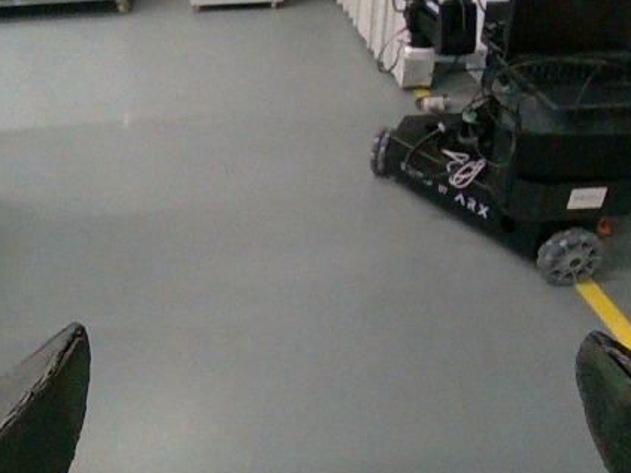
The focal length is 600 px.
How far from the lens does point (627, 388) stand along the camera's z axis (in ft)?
0.294

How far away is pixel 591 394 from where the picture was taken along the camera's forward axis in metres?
0.100

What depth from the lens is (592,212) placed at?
1219 millimetres

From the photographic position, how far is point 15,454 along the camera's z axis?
76mm

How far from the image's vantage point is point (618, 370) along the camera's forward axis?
92 millimetres
